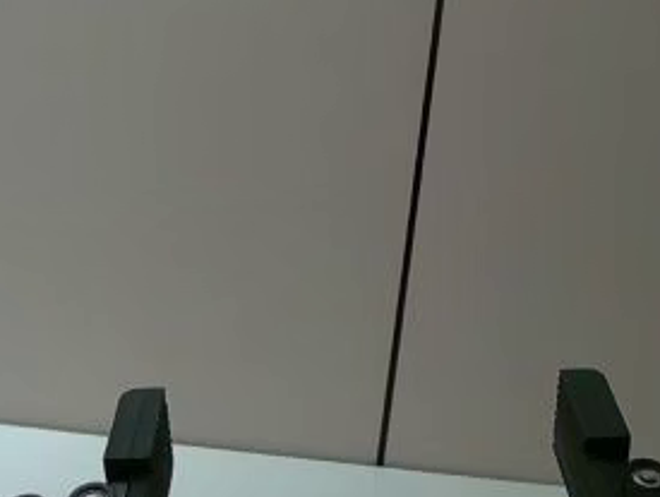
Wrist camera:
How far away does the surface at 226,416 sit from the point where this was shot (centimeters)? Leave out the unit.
56.1
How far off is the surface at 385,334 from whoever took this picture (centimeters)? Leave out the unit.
53.8
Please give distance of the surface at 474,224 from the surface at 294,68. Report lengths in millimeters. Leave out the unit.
128
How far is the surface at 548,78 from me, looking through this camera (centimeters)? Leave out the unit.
48.0
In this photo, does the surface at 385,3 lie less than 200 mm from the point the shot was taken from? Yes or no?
no
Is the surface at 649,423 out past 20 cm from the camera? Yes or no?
yes
